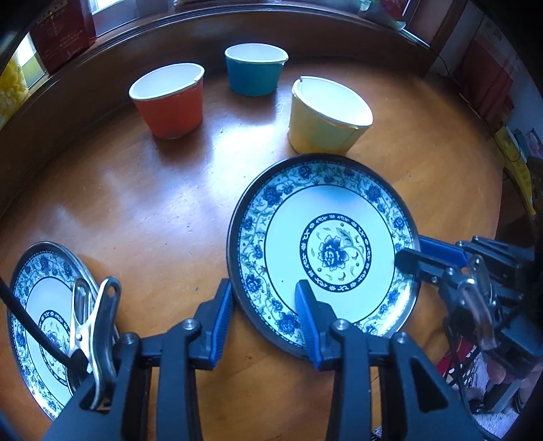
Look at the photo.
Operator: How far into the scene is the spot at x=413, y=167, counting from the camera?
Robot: The camera is 18.6 cm from the spot at x=413, y=167.
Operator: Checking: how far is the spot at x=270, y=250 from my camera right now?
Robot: I'd estimate 13.2 cm.
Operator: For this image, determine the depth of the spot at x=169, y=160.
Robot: 15.6 cm or so.
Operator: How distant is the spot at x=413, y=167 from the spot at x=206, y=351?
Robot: It comes to 25.5 cm.
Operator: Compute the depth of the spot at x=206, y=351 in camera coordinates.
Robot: 6.6 cm, roughly.
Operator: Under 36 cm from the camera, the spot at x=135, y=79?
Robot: Yep
